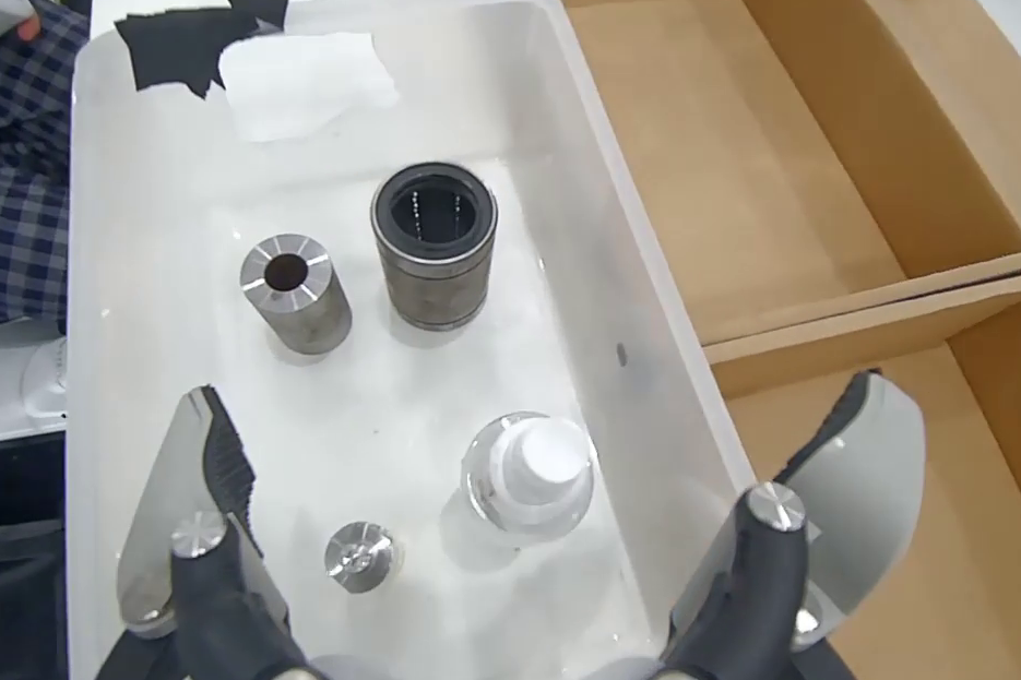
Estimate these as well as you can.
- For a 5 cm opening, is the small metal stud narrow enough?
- Yes
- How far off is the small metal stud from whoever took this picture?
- Approximately 18.9 cm
